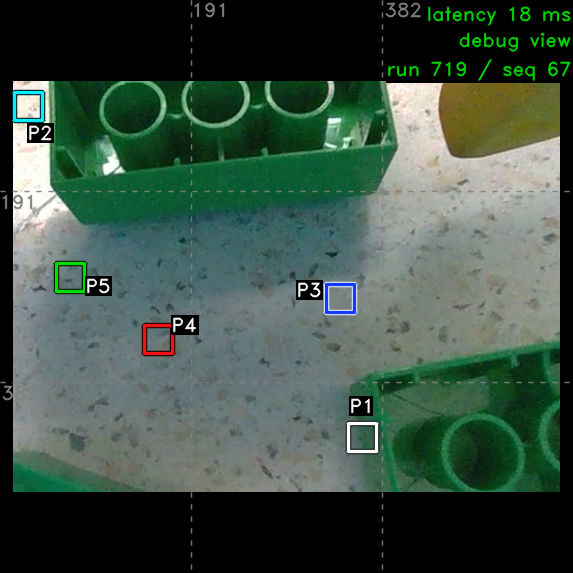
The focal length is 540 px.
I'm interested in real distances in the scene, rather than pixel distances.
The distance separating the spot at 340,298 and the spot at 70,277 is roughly 6cm.
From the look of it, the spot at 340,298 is 12cm from the camera.
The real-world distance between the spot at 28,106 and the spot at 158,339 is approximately 7cm.
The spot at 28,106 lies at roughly 12cm from the camera.
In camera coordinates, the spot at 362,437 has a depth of 10cm.
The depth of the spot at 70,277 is 11cm.
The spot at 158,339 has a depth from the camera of 11cm.
